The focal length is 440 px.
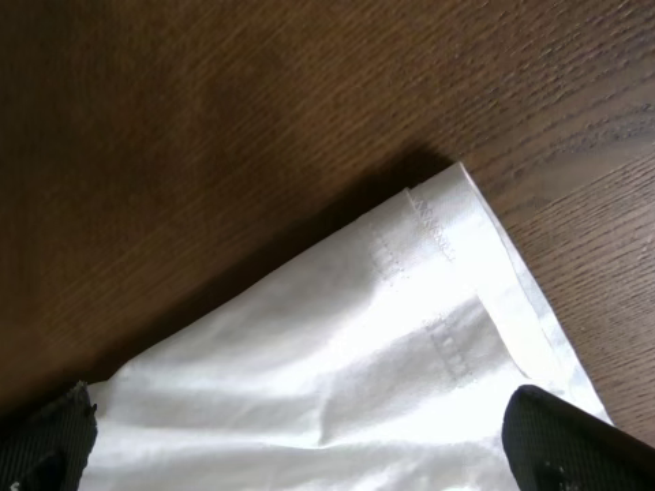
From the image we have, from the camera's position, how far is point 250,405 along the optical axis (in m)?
0.18

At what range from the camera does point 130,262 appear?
18.2 centimetres

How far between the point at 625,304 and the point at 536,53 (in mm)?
88

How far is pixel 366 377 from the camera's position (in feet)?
0.56

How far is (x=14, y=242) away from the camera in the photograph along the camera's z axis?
189 mm

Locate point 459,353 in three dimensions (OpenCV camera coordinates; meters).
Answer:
(0.047, 0.039, 0.162)

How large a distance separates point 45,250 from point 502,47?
195mm

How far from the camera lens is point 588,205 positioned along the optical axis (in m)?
0.15

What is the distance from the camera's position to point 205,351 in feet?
0.56

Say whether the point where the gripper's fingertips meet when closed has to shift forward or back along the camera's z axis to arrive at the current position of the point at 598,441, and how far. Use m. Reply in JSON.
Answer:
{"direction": "back", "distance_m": 0.024}

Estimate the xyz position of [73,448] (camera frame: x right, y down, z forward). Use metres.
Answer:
(-0.050, 0.040, 0.084)

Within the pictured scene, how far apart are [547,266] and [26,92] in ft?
0.67

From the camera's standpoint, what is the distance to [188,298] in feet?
0.60

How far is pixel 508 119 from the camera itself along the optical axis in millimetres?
142

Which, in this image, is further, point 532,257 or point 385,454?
point 385,454

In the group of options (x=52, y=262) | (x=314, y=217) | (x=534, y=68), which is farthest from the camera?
(x=52, y=262)

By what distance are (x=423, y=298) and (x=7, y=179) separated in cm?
17.7

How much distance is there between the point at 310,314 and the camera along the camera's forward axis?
159 mm

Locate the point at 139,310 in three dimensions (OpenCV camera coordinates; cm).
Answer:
(-8.2, 2.8, 18.9)

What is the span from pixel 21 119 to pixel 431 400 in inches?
7.68

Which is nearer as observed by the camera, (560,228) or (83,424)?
(83,424)

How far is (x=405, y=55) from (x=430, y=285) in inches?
2.96

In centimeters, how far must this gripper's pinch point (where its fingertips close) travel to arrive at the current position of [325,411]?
8.6

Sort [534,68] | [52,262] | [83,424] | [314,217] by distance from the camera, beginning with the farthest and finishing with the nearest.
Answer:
[52,262] > [314,217] > [534,68] > [83,424]

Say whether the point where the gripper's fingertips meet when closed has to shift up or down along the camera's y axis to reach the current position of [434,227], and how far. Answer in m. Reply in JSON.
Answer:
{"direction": "up", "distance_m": 0.040}

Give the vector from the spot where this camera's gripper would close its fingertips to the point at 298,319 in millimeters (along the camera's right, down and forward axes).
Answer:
(-4, -8, 66)

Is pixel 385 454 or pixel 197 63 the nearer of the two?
pixel 197 63
